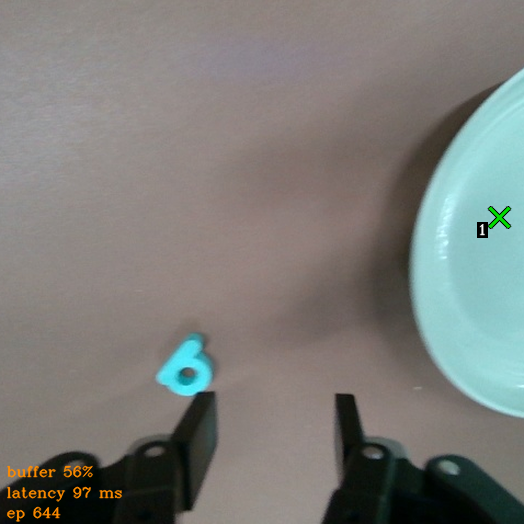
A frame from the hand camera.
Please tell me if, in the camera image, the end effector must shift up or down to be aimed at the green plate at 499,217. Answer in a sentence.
Go up.
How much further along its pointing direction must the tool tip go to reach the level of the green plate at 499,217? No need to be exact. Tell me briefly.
63 mm or so.
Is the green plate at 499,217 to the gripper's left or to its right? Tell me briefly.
Right, that's it.
